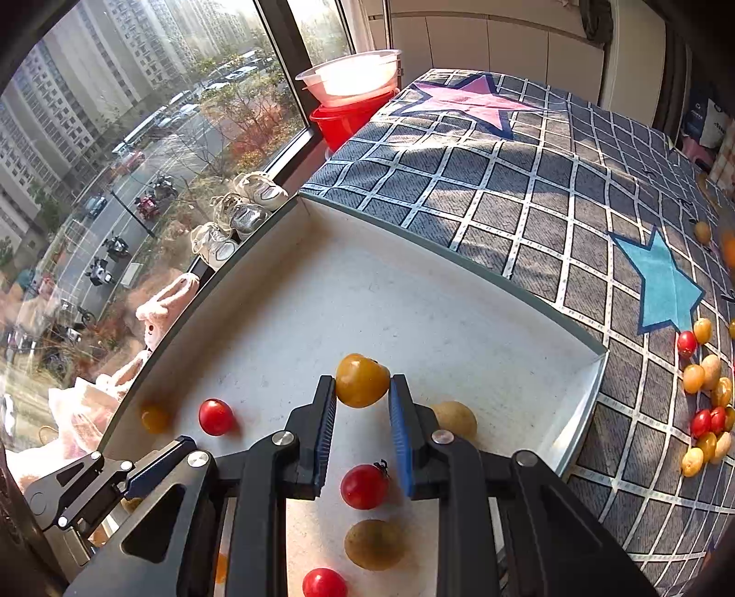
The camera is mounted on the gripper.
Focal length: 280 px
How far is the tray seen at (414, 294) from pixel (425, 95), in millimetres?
330

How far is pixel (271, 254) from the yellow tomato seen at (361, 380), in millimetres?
115

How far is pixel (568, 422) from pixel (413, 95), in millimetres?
413

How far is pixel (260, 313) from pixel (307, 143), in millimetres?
1125

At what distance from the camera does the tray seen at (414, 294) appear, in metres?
0.163

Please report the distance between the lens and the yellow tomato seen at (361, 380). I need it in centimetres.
11.3

